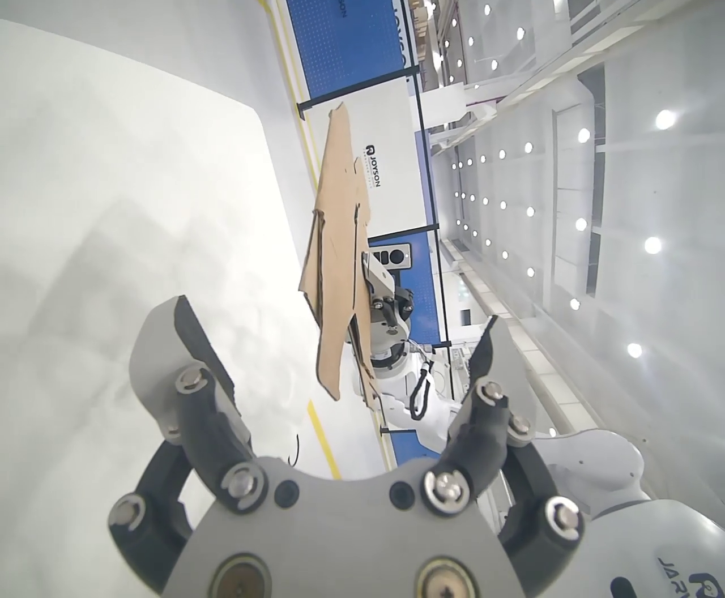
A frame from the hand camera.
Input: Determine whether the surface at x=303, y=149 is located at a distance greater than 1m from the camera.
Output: yes
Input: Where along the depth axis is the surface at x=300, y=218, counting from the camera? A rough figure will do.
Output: Close to 236cm.
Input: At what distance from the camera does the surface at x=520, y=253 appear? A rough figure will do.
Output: That's 589cm.
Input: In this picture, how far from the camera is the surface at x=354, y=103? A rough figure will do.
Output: Around 259cm.
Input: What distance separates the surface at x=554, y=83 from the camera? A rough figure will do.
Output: Around 411cm.
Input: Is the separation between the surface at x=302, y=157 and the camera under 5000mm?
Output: yes
